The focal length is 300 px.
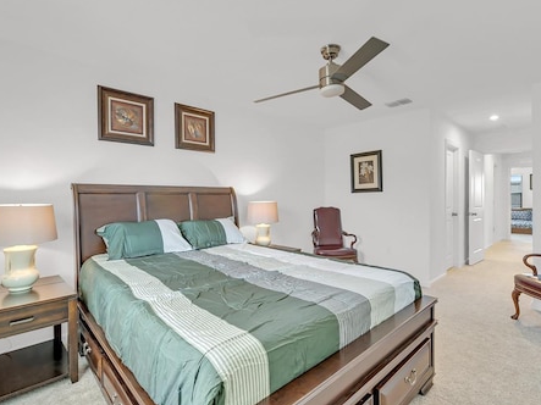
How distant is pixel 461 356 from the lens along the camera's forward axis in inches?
96.0

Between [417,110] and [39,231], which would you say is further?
[417,110]

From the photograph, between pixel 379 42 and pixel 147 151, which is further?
pixel 147 151

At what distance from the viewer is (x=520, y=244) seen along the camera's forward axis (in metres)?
7.63

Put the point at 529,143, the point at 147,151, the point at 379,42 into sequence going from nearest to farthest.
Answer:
the point at 379,42 → the point at 147,151 → the point at 529,143

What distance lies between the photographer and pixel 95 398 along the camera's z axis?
2.02 metres

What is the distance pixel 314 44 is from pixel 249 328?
230cm

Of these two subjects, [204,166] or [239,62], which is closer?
[239,62]

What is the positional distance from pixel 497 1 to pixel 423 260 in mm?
3314

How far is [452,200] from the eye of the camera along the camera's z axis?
201 inches

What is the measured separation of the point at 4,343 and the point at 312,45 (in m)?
3.53

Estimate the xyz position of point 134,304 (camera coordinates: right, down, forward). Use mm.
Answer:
(-706, 533, 1605)

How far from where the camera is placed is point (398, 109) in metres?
4.39

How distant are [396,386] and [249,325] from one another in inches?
39.8

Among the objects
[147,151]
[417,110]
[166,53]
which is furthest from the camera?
[417,110]

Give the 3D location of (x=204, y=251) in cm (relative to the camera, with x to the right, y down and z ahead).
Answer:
(-65, 49, 301)

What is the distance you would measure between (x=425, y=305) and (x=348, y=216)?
3.42m

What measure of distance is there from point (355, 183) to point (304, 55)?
289 cm

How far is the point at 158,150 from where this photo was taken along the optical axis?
3.46 meters

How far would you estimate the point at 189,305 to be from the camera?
1.57 metres

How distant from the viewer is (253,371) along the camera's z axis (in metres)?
1.11

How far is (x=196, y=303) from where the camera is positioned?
1612 mm

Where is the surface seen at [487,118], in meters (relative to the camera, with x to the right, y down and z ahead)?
(3.53, -1.36, 4.86)
